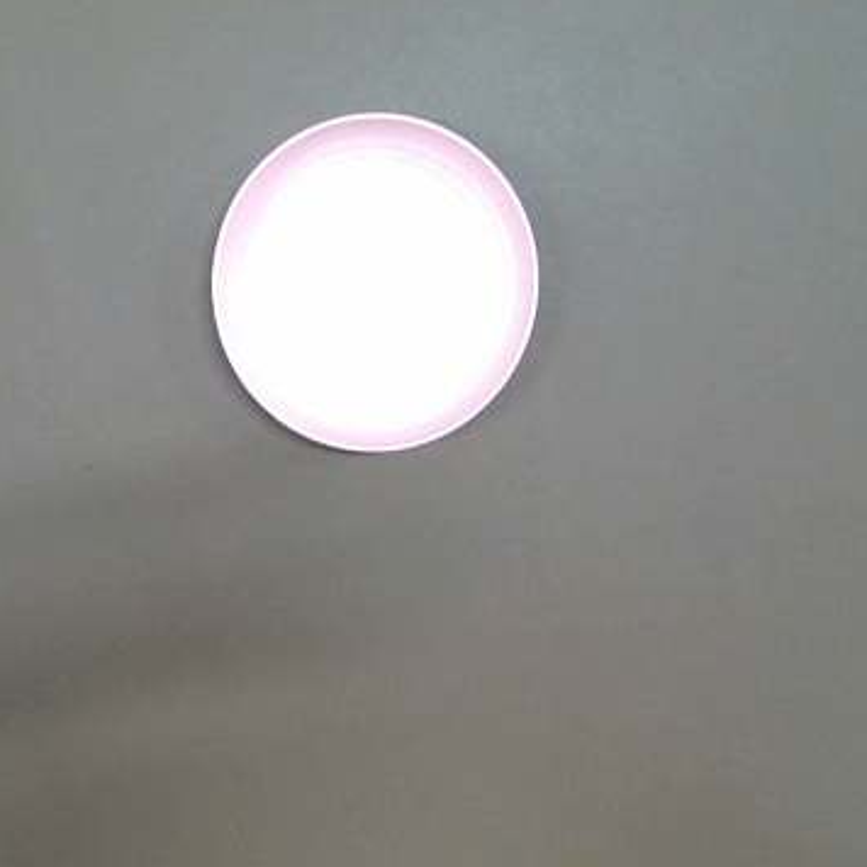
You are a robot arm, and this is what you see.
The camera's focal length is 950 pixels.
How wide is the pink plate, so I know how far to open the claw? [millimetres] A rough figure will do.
Looks like 196 mm.
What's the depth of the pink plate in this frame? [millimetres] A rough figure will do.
Around 573 mm.
